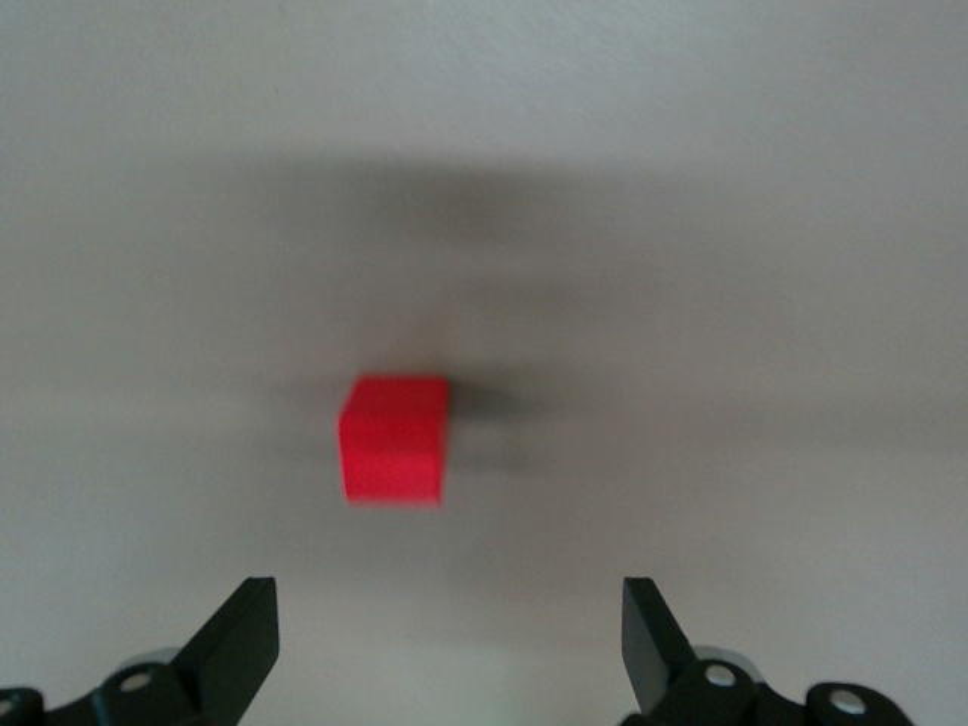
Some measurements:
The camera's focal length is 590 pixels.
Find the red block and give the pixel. (397, 439)
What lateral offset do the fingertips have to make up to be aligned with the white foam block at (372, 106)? The camera can't see the white foam block from here.
